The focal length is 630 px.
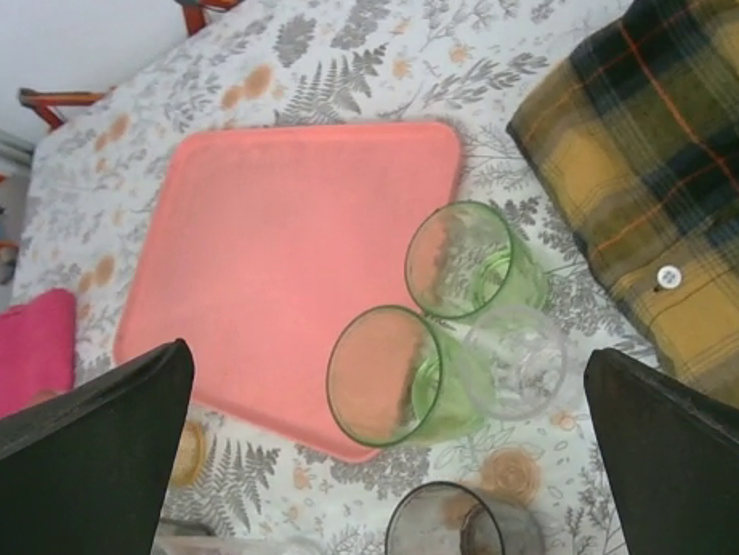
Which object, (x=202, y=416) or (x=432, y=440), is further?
(x=202, y=416)

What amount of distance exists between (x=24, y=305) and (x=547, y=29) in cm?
69.1

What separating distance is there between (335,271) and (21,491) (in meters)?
0.45

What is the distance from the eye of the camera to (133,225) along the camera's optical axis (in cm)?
75.0

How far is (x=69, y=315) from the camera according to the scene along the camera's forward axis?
76.7 cm

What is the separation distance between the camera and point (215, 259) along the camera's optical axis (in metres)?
0.63

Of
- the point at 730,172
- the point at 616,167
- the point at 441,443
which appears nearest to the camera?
the point at 730,172

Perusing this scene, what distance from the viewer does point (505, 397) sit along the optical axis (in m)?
0.39

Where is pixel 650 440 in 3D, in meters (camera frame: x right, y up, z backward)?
(0.050, -0.029, -0.110)

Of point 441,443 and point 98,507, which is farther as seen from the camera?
point 441,443

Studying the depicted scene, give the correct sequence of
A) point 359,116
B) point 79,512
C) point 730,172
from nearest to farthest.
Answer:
point 79,512 < point 730,172 < point 359,116

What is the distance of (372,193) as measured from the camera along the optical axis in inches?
20.81

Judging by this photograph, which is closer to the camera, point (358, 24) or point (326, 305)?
point (326, 305)

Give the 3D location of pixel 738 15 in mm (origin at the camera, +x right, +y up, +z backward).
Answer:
(208, 148, -345)

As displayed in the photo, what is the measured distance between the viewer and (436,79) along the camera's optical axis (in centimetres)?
52.4

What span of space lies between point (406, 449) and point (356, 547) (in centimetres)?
7.9

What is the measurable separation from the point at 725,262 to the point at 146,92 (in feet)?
2.37

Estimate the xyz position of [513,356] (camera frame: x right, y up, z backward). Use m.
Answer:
(0.093, -0.051, -0.402)

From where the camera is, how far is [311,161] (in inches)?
23.06

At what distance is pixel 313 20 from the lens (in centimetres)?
64.7

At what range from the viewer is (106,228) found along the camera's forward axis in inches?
30.97

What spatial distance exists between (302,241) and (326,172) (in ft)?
0.22

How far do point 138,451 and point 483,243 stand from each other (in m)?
0.34
